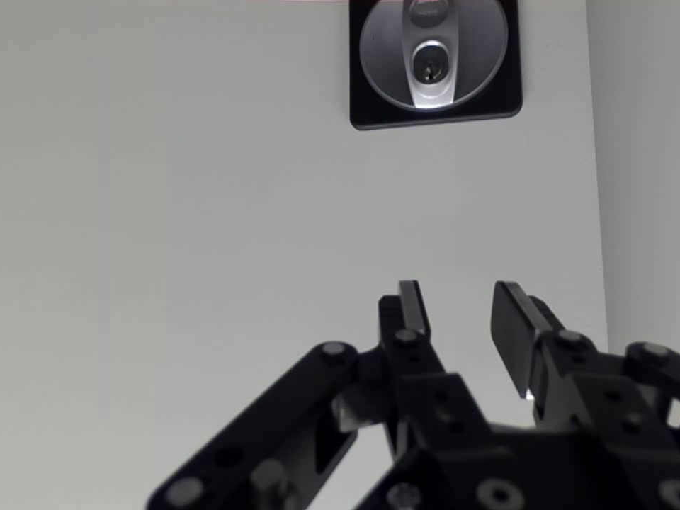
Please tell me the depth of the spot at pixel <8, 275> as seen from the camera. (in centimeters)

Approximately 32 centimeters

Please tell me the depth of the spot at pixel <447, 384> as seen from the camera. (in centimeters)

Approximately 10 centimeters

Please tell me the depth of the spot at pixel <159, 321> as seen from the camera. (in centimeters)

Approximately 29 centimeters

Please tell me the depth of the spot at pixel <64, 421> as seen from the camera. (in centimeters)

Approximately 31 centimeters

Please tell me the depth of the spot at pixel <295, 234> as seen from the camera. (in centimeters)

Approximately 28 centimeters

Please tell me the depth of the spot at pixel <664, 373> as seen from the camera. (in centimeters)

Approximately 11 centimeters

